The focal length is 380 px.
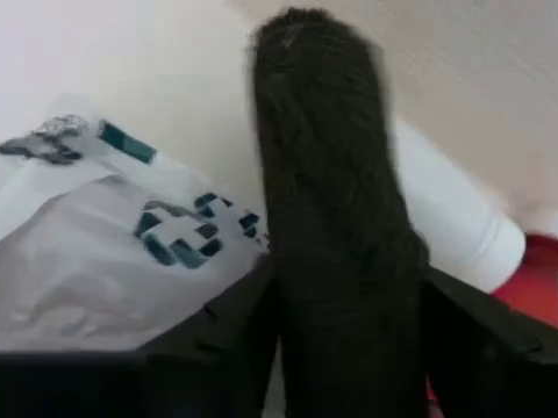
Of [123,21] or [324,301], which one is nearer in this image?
[324,301]

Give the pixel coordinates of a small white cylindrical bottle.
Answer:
(456, 215)

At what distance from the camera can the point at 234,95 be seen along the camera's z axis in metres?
0.16

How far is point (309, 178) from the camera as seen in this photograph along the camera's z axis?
8.1 cm

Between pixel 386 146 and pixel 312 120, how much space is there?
0.063 feet

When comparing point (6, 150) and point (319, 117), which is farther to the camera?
point (6, 150)

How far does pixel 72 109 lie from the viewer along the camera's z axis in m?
0.14

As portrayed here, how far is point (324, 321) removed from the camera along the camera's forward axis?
79 millimetres

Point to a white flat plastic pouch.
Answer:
(72, 251)

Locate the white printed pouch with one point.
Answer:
(106, 256)

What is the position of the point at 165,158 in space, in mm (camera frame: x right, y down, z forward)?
(-43, -19, 145)

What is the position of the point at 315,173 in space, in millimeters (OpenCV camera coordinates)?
(8, -8, 81)

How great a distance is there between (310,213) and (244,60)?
4.12 inches

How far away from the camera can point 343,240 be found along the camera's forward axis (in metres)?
0.08

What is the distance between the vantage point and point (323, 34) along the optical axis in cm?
8.4

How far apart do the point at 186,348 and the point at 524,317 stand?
0.06 meters

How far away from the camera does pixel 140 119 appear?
0.480 ft

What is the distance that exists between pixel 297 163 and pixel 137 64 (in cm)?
10.1

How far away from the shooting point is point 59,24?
0.14 m

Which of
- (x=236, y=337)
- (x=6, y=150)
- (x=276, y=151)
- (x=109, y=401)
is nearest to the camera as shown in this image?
(x=109, y=401)
